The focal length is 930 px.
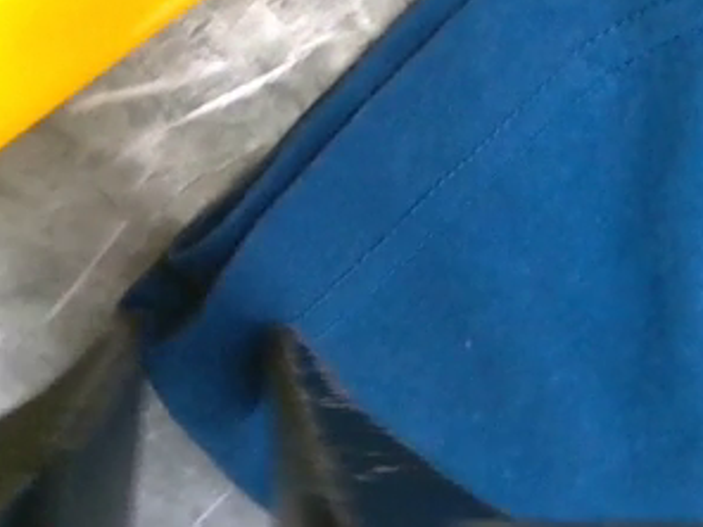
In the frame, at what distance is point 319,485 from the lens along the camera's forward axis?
8.5 centimetres

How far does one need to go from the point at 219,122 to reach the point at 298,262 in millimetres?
26

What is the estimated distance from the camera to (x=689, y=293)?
0.179 meters

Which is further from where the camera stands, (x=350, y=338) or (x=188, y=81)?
(x=350, y=338)

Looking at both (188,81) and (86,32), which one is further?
(188,81)

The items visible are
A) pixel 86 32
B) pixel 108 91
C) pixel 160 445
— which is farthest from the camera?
pixel 160 445

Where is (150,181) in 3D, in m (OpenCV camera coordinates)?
(-0.032, -0.013, 0.143)

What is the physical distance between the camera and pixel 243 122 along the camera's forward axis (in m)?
0.146

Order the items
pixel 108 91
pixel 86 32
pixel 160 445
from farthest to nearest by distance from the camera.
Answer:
pixel 160 445
pixel 108 91
pixel 86 32

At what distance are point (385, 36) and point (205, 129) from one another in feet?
0.106

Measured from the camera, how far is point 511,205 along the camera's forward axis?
16.4 cm

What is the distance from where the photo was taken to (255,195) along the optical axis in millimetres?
147

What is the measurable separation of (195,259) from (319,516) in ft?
0.242

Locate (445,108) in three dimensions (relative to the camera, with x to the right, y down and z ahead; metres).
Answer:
(0.015, -0.025, 0.153)

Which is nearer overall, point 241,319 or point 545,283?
point 241,319

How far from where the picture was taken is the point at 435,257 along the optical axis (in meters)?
0.162

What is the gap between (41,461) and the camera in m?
0.087

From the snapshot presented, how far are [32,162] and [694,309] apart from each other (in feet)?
0.404

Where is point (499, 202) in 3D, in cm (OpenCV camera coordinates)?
(2.5, -1.0, 16.3)

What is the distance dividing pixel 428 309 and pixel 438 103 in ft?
0.119

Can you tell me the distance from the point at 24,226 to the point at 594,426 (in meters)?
0.113

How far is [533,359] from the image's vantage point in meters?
0.176

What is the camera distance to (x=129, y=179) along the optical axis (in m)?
0.142
